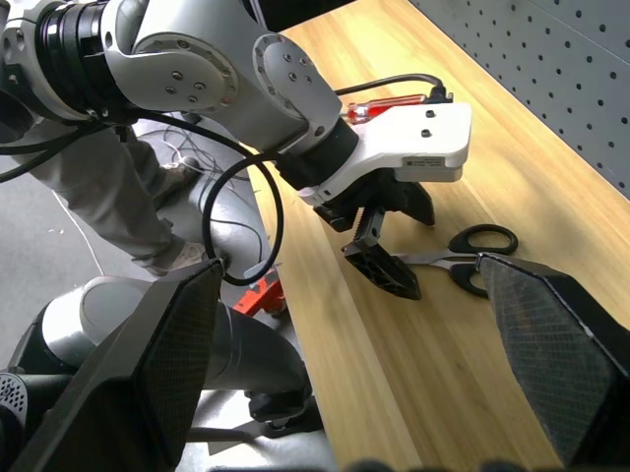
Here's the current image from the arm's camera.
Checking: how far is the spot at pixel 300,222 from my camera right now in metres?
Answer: 0.380 metres
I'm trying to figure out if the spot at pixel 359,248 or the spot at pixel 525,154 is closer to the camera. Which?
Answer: The spot at pixel 359,248
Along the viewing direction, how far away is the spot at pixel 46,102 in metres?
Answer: 0.229 metres
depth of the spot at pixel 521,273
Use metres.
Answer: 0.084 metres
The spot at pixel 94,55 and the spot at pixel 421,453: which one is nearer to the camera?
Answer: The spot at pixel 94,55
